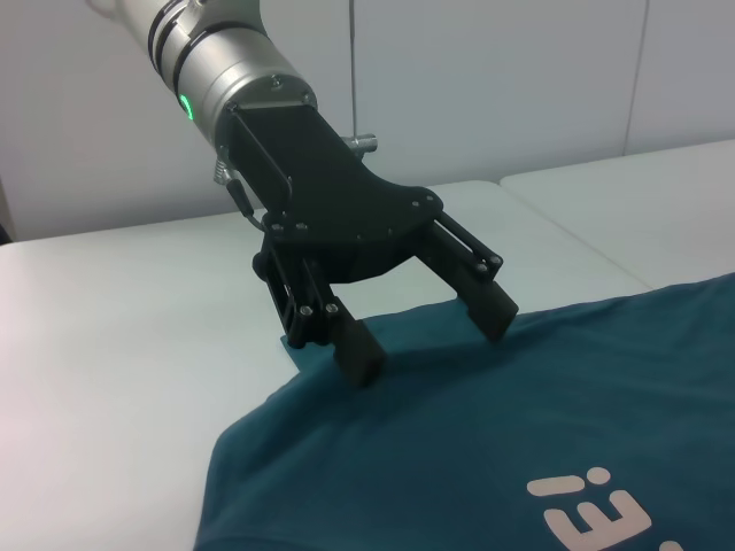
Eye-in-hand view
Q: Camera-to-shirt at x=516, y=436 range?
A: 467 mm.
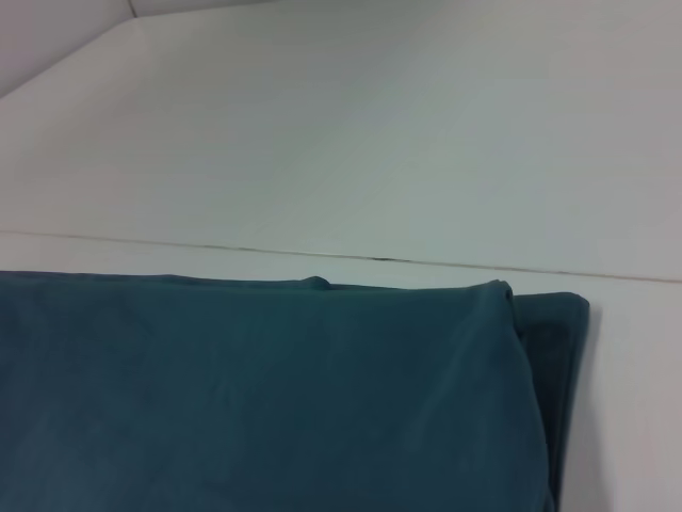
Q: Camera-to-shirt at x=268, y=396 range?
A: 354 mm.
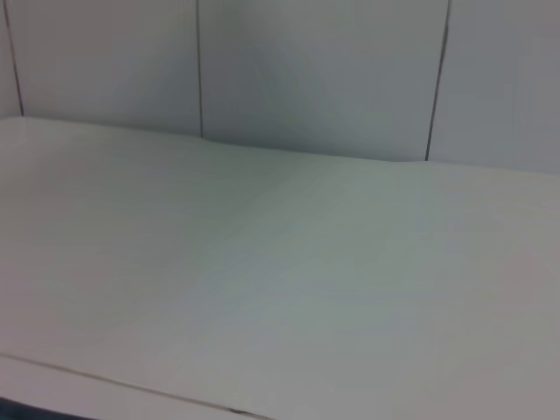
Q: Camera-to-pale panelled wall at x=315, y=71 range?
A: 836 mm.
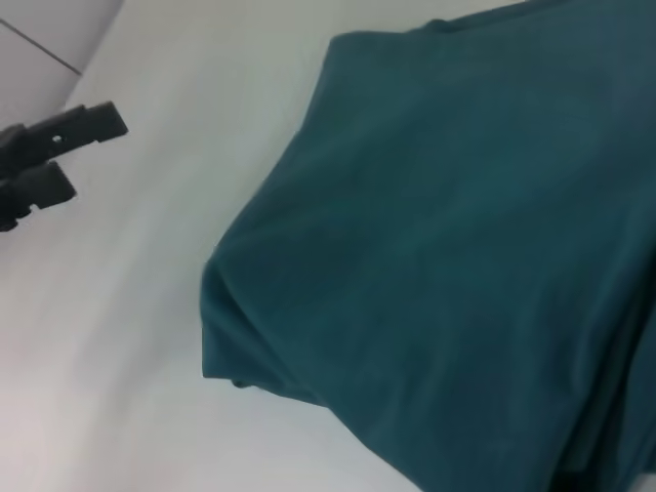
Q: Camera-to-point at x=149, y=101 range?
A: 615 mm.
